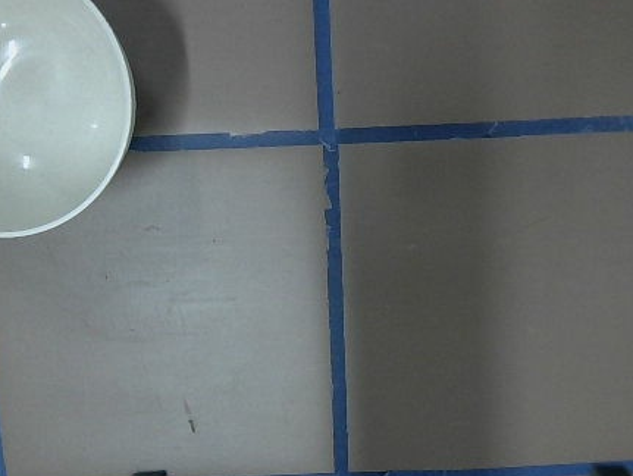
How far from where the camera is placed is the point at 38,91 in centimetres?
43.1

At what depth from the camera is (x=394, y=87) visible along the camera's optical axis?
42.7 cm

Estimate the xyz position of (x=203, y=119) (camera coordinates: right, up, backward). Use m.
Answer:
(-0.072, 0.075, -0.434)

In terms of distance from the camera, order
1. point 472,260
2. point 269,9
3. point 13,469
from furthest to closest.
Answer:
point 13,469, point 472,260, point 269,9

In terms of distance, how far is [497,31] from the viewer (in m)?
0.42

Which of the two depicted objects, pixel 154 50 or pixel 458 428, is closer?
pixel 154 50

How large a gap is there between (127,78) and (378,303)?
21.2cm

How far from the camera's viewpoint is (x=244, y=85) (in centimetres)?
42.9

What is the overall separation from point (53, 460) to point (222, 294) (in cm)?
17.2

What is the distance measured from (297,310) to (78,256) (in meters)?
0.15

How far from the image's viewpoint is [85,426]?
18.70 inches

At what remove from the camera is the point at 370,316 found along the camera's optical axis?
0.46m

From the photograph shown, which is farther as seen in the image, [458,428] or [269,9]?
[458,428]

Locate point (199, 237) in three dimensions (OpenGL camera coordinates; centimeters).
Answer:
(-7.7, 0.0, -44.8)

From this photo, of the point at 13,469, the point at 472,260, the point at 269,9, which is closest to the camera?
the point at 269,9

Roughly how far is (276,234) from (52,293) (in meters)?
0.16

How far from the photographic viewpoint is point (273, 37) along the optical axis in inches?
16.62

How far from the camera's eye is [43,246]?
0.45 meters

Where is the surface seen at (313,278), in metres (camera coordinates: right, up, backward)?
(-0.002, -0.027, -0.452)

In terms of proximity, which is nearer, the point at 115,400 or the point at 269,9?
the point at 269,9

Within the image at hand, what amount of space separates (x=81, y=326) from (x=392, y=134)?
0.24 meters

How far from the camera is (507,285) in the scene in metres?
0.45

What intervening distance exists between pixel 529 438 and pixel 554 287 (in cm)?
11.0
